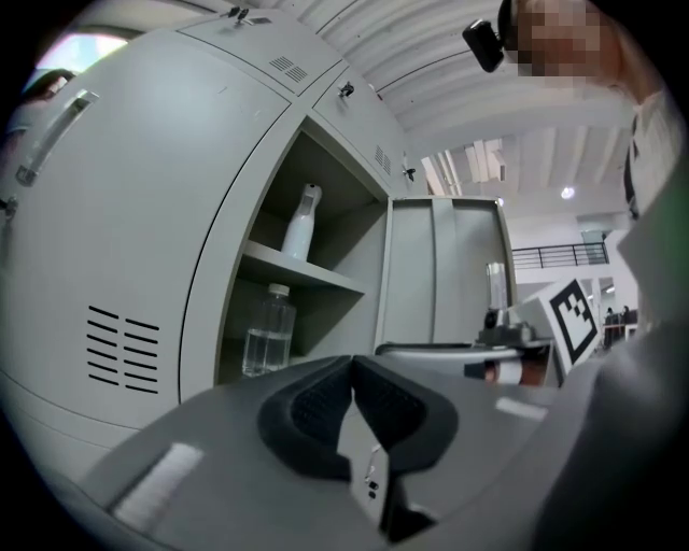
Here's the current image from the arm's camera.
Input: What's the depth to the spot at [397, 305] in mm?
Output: 297 mm.
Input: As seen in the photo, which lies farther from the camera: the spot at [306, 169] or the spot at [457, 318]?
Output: The spot at [306, 169].
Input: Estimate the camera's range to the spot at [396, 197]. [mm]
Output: 346 mm.
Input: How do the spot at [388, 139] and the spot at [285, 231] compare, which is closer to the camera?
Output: The spot at [388, 139].
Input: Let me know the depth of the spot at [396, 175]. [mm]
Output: 402 mm.
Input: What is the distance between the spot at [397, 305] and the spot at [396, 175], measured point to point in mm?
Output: 354 mm.
